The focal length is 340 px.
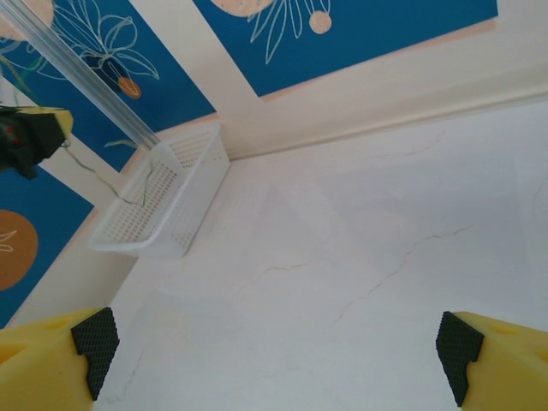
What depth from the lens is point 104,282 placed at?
2.670 ft

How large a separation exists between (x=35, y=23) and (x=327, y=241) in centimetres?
76.5

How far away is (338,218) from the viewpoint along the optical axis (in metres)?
0.542

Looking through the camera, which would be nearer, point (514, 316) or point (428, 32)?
point (514, 316)

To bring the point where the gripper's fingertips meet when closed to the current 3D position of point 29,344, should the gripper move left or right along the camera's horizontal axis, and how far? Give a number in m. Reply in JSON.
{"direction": "left", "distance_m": 0.053}

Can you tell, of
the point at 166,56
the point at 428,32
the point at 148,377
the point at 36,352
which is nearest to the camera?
the point at 36,352

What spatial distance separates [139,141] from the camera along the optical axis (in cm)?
91.3

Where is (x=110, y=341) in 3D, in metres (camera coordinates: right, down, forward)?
(-0.045, 0.038, 0.094)

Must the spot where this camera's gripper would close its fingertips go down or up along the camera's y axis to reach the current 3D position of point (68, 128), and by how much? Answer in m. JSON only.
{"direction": "up", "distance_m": 0.135}

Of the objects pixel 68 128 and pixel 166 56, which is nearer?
pixel 68 128

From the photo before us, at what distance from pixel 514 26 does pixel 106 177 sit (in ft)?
2.807

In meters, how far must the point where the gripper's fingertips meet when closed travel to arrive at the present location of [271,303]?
0.429

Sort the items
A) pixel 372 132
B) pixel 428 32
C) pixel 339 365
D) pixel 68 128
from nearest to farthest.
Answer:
pixel 339 365 < pixel 68 128 < pixel 428 32 < pixel 372 132

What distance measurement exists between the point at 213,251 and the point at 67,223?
0.367m

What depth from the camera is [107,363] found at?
9.3 centimetres

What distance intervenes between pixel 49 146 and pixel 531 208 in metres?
0.593

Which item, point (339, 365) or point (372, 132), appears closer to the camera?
point (339, 365)

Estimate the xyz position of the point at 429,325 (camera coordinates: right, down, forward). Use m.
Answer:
(0.175, 0.134, 0.371)

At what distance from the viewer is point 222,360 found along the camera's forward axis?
49.0 cm

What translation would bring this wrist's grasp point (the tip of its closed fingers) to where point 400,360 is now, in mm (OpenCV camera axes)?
(139, 136, 272)

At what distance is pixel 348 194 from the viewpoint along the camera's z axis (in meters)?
0.563

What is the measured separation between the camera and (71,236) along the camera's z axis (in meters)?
0.764

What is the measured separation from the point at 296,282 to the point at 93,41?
666mm

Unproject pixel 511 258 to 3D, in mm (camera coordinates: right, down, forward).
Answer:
(265, 58, 369)

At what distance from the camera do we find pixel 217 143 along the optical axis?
2.523 feet

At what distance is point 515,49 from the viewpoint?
46.5cm

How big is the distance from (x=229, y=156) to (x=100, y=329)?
799 mm
